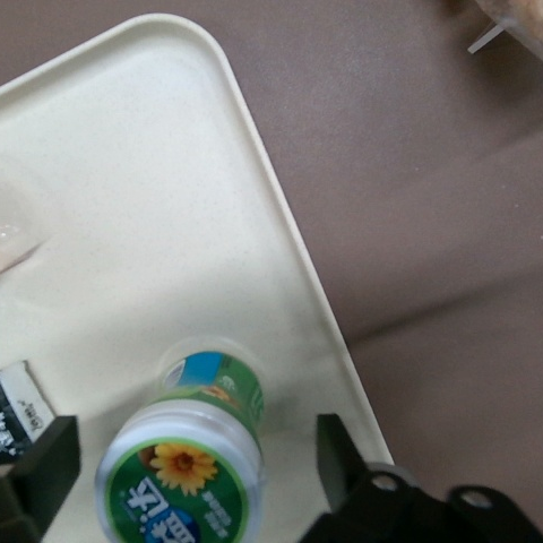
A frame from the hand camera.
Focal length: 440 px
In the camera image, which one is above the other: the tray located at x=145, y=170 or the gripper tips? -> In the camera image, the tray located at x=145, y=170 is above the gripper tips.
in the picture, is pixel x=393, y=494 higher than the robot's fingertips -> No.
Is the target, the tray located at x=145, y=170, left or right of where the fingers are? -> For the tray located at x=145, y=170, it's left.
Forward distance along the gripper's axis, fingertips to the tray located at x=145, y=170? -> Estimated 6.5 cm.
